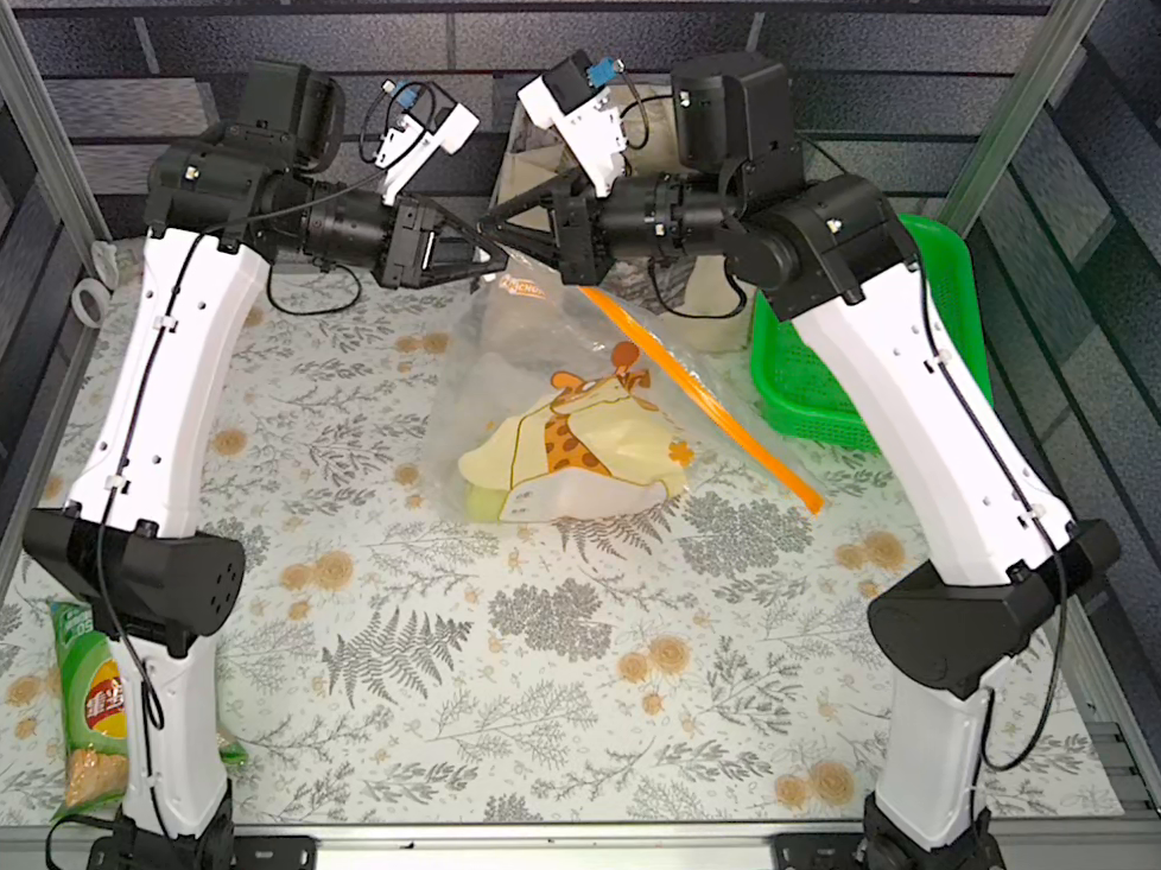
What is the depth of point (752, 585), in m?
0.933
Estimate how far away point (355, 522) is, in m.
0.986
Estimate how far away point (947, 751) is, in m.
0.576
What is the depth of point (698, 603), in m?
0.922
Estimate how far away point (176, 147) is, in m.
0.539
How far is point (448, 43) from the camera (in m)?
1.014
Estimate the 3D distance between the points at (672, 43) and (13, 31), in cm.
75.8
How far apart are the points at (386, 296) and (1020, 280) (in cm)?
81.5
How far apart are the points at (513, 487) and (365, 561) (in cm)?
19.9
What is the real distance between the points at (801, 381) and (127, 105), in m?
0.917
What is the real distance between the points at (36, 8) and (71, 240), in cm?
32.8
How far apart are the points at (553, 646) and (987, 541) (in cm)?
51.3
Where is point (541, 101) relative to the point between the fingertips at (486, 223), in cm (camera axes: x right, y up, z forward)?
3.6, 6.9, -8.4
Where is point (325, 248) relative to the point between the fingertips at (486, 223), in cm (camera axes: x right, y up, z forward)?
-11.5, -2.4, -4.0
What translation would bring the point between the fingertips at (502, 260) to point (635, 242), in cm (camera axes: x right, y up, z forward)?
8.7, 0.3, -9.0
